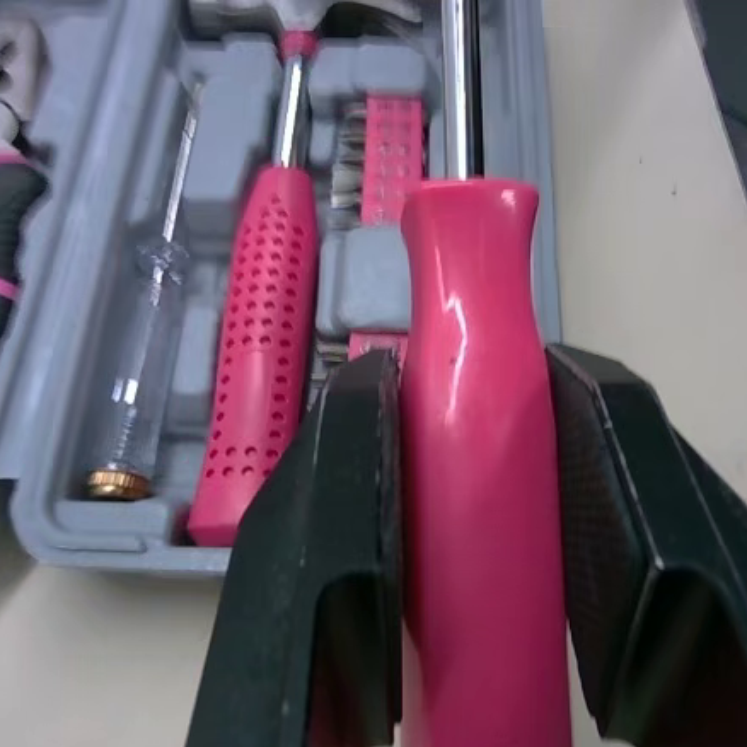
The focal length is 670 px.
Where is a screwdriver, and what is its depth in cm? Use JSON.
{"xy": [486, 703], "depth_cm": 7.2}
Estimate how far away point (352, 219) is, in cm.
18.5
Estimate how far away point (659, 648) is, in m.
0.061
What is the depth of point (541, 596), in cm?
7.6
